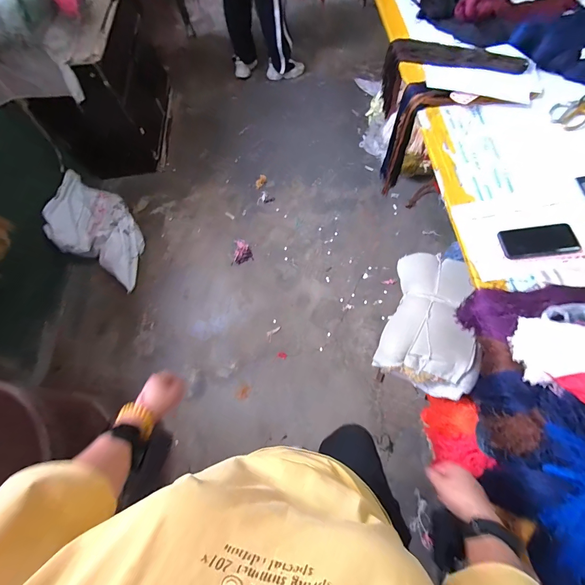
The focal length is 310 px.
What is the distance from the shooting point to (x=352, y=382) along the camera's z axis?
130.3 cm

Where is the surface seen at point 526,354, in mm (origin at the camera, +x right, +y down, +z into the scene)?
(467, 123, 616)

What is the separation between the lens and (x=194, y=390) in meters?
1.31

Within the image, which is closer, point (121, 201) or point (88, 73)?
point (88, 73)

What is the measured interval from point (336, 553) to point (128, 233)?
4.997 ft

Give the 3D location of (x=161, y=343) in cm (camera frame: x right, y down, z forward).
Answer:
(-60.2, 23.3, 142.0)

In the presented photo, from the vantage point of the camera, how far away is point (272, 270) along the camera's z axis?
1.52 meters

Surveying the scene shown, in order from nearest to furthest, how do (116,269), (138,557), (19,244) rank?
1. (138,557)
2. (19,244)
3. (116,269)

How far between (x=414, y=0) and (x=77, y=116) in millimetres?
1385

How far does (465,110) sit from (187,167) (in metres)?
1.40

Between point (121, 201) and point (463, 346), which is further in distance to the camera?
point (121, 201)

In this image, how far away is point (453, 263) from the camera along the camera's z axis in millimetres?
1014

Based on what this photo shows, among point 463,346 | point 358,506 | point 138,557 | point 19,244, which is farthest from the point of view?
point 19,244

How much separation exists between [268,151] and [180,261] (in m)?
0.83

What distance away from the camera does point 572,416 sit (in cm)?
54.7

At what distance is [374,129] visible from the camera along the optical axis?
1.73m

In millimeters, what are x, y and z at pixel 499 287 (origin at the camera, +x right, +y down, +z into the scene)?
(485, -11, 723)

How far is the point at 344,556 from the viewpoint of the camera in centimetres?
21.7

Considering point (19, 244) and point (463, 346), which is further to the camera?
point (19, 244)

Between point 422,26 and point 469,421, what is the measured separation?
1361 millimetres

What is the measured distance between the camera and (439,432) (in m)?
0.97

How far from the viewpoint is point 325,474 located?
361mm

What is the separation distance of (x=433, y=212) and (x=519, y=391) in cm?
117.9
